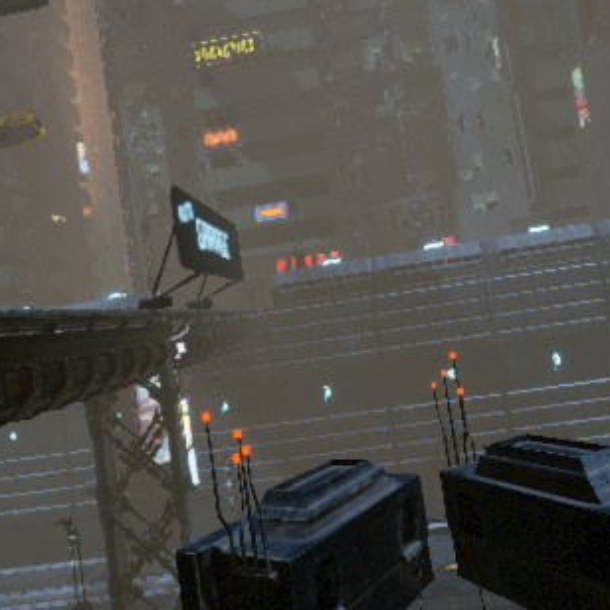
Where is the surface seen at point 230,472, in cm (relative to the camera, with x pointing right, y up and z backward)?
(-346, -773, -2995)

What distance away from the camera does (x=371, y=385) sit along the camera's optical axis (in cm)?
3420

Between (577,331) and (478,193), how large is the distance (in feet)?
52.9

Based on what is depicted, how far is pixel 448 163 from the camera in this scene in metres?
49.8

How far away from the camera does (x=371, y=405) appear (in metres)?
34.2

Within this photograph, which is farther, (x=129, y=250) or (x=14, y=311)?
(x=129, y=250)

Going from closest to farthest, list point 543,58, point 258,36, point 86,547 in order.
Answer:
point 86,547 < point 258,36 < point 543,58

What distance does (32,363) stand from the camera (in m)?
13.3

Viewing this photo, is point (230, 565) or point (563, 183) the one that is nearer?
point (230, 565)

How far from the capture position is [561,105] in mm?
46795

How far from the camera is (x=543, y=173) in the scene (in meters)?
47.8

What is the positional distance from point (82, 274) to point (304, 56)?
30719 millimetres

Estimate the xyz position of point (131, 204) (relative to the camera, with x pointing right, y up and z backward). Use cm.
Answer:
(-1330, 779, -4835)

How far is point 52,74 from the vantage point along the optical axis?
60250 millimetres

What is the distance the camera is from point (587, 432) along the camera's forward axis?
1296 inches

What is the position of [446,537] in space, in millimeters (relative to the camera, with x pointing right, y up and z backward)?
(4131, -6735, -18815)

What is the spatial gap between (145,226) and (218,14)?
17.7m

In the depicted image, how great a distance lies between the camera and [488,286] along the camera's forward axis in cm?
3345

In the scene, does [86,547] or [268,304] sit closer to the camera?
[86,547]

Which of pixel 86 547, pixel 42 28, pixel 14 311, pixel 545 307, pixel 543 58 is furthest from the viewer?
pixel 42 28

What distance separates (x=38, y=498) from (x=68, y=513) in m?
1.91

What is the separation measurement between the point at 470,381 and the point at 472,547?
27.5m

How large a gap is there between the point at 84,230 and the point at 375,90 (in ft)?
110
